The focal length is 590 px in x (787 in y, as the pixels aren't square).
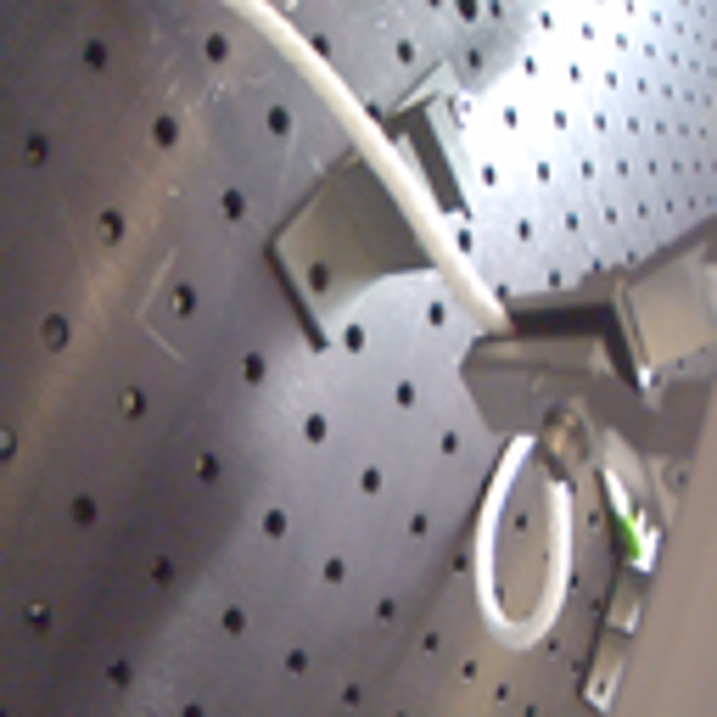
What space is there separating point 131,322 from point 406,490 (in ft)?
0.323

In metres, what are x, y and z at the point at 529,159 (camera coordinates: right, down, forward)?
(0.068, -0.063, 0.230)

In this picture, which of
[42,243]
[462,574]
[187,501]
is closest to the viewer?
[42,243]

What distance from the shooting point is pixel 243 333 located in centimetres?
16.1

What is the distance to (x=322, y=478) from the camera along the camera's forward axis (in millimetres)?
176

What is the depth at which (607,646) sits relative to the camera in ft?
0.875

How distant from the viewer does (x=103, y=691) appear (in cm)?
13.8

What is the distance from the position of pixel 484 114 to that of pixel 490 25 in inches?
1.19

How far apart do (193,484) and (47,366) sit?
46mm

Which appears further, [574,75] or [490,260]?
[574,75]

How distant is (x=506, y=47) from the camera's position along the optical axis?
0.222 meters

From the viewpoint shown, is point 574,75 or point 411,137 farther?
point 574,75

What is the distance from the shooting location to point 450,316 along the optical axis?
0.205m

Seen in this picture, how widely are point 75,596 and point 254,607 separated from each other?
0.171 feet

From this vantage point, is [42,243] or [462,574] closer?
[42,243]

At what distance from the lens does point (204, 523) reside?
15.5cm

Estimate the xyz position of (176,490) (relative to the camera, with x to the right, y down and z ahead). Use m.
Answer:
(-0.050, 0.025, 0.150)

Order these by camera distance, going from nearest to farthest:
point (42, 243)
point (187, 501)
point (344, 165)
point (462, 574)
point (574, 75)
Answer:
point (42, 243)
point (187, 501)
point (344, 165)
point (462, 574)
point (574, 75)

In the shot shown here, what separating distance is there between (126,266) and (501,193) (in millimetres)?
142

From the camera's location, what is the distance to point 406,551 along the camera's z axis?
0.642ft

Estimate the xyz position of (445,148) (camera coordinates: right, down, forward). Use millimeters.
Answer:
(24, -47, 165)

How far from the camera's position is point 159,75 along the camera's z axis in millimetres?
144

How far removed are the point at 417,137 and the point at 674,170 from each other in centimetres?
22.5
